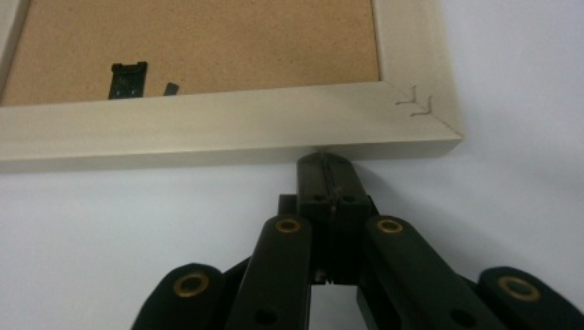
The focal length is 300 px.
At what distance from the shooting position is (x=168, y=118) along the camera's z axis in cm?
13.8

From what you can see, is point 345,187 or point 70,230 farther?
point 70,230

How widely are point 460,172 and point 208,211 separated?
0.404 ft

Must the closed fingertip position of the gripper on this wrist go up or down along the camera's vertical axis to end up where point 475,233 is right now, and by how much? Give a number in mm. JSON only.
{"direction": "down", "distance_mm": 24}

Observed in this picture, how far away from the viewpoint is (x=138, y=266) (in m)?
0.14

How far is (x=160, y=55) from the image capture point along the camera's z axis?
0.17 m

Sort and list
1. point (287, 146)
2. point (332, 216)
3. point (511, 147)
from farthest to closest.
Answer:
point (511, 147) > point (287, 146) > point (332, 216)

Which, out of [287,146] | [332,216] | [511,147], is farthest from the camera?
[511,147]

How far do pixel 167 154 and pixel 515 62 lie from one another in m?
0.18

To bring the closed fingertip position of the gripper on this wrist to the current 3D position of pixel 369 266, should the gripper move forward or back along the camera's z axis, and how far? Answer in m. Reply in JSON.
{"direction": "back", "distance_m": 0.041}

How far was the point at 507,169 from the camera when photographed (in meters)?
0.14

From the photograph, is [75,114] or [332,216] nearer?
[332,216]

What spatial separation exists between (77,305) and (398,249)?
15.7cm

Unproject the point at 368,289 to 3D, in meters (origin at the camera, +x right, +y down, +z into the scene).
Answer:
(0.019, 0.030, 0.072)

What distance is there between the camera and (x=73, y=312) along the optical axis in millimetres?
143

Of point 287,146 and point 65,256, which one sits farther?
point 65,256

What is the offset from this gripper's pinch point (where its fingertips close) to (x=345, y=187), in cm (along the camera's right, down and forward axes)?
(0.6, 0.0, -2.9)

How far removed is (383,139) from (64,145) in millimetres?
141

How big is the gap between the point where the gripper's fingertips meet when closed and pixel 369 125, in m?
0.03

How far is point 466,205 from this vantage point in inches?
5.41

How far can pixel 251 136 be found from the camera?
12.3 centimetres

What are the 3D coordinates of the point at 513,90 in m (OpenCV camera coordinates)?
(0.112, -0.038, 0.150)

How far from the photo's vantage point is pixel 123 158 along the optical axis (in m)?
0.14

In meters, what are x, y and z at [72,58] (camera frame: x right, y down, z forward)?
(-0.129, -0.063, 0.175)

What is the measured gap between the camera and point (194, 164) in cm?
14.6

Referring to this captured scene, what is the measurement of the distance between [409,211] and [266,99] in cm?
8.3

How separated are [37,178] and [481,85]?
24.2 centimetres
